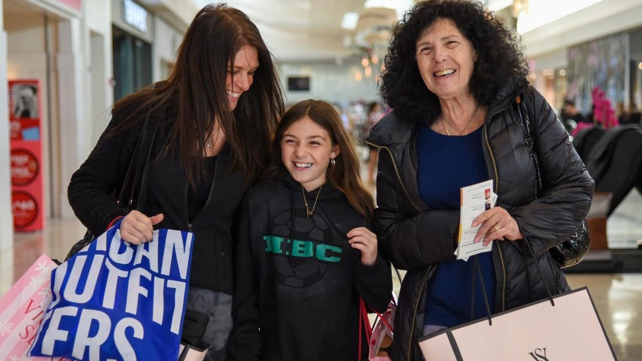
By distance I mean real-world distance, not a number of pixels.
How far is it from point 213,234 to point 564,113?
14664mm

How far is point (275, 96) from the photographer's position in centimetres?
229

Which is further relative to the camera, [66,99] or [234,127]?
[66,99]

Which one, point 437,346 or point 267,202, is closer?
point 437,346

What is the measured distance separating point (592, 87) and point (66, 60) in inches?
597

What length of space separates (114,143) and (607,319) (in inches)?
158

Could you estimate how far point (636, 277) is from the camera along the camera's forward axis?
6.31 m

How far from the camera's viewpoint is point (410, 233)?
1.97 metres

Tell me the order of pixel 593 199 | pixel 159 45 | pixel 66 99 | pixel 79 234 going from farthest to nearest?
pixel 159 45 → pixel 66 99 → pixel 79 234 → pixel 593 199

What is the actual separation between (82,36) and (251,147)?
9.64m

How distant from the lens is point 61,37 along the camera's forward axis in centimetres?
1049

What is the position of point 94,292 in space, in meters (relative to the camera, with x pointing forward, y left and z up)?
(1.81, 0.58, -0.29)

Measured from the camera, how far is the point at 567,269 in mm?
6562

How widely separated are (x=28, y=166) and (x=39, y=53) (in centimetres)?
228

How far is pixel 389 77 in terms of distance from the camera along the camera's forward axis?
223 centimetres

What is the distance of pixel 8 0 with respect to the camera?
28.8 ft

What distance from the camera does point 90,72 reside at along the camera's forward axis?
11409 millimetres

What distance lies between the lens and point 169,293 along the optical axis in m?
1.84

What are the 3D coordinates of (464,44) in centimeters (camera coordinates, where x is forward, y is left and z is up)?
(204, -41, 39)

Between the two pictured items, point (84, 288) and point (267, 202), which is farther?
point (267, 202)

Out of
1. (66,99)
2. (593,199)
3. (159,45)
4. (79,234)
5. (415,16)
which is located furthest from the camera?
(159,45)

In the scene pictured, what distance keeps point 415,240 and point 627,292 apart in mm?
4429

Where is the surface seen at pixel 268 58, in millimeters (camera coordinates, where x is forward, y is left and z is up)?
(2158, 161, 371)
